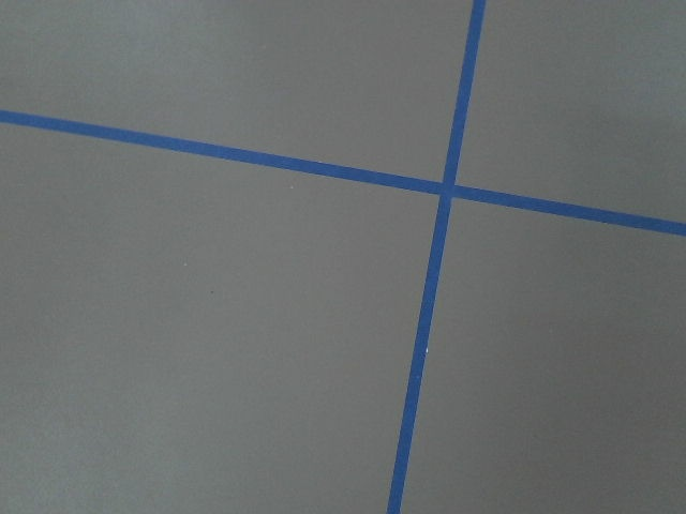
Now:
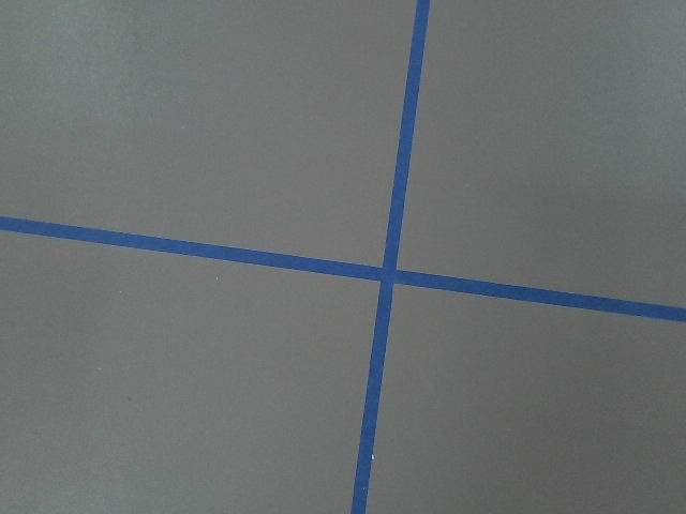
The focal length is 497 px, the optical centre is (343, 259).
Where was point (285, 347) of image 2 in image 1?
[352, 251]
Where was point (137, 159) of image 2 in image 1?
[221, 76]
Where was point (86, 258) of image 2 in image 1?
[175, 166]
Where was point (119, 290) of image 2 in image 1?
[204, 196]
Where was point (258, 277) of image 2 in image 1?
[329, 188]
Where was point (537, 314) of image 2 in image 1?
[581, 229]
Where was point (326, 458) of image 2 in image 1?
[385, 350]
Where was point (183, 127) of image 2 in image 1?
[264, 49]
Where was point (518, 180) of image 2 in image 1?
[570, 106]
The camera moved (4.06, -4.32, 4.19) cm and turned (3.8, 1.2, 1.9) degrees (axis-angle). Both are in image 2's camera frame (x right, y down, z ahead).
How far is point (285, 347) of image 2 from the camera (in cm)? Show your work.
Match in image 1: (352, 251)
Lens distortion: small
Without the rotation = (352, 251) rotated by (-3.8, -1.2, -1.9) degrees = (342, 284)
Parallax in y = 284 - 347 = -63 px
Pixels from centre = 284 - 259 = 25 px
Depth = (focal length · move down - pixels from centre · move ahead) / parallax = (497 · (-4.32) - 25 · 4.19) / (-63) = (-2147.04 - 104.75) / (-63) = -2251.79 / (-63) = 35.7 cm
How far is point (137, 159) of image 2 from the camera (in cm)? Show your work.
Match in image 1: (221, 76)
Lens distortion: small
Without the rotation = (221, 76) rotated by (-3.8, -1.2, -1.9) degrees = (207, 116)
Parallax in x = 207 - 137 = 70 px
Pixels from centre = 207 - 343 = -136 px
Depth = (focal length · move right - pixels from centre · move ahead) / parallax = (497 · 4.06 - (-136) · 4.19) / 70 = (2017.82 - (-569.84)) / 70 = 2587.66 / 70 = 37.0 cm
